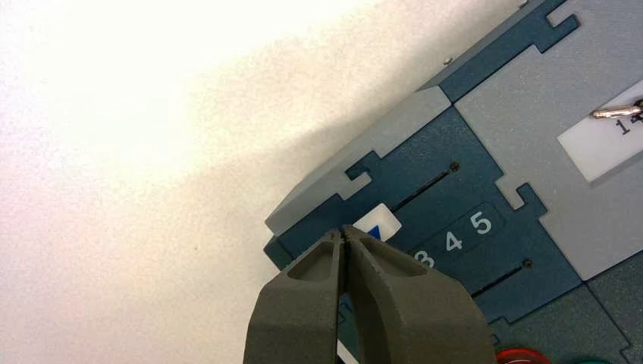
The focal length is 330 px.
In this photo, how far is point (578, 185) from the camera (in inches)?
5.43

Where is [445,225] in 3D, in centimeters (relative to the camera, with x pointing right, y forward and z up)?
(5.6, 14.8, -1.8)

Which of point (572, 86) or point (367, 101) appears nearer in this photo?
point (572, 86)

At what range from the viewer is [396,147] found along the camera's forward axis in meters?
0.143

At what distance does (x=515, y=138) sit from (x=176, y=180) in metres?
0.225

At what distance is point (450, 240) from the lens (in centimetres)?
14.9

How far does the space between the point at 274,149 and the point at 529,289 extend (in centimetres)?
17.3

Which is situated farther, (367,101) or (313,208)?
(367,101)

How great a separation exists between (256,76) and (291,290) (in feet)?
0.594

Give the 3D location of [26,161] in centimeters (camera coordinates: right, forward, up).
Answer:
(-23.9, 26.4, 1.9)

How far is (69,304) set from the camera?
0.292 metres

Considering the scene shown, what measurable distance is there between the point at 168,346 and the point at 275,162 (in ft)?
0.645

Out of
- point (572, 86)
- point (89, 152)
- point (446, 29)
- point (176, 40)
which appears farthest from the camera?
point (89, 152)

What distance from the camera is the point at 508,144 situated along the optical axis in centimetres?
13.8

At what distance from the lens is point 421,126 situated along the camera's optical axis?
5.51 inches

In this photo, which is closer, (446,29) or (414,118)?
(414,118)

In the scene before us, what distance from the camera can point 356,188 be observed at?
0.488 ft

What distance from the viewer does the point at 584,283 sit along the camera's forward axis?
0.478ft

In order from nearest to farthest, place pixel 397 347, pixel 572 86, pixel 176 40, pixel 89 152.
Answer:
pixel 397 347 < pixel 572 86 < pixel 176 40 < pixel 89 152

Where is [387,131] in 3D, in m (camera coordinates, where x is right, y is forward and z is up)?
(0.029, 0.142, 0.023)

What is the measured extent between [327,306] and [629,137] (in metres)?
0.144

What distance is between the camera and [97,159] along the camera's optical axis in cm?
25.6

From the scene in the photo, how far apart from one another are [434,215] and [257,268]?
6.37 inches
